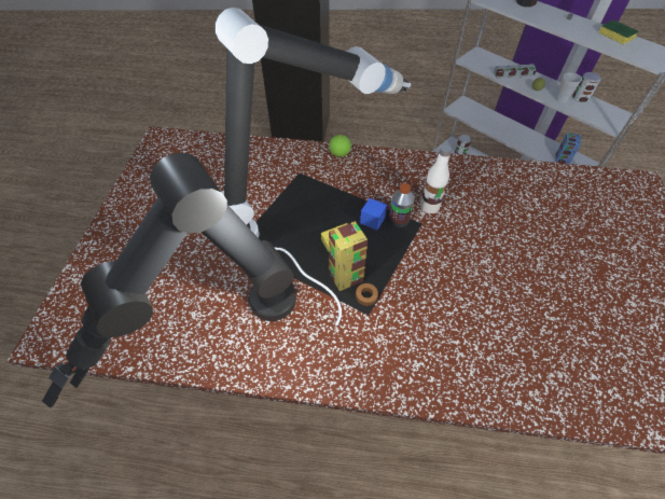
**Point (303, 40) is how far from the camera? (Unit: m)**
0.877

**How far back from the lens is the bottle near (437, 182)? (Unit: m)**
1.202

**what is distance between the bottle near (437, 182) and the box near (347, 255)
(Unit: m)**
0.374

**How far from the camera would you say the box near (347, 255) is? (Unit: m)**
1.025

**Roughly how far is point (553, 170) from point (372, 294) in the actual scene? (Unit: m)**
0.791

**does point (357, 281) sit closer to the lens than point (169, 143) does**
Yes

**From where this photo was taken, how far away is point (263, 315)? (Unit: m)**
1.067

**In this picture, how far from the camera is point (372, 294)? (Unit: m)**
1.136

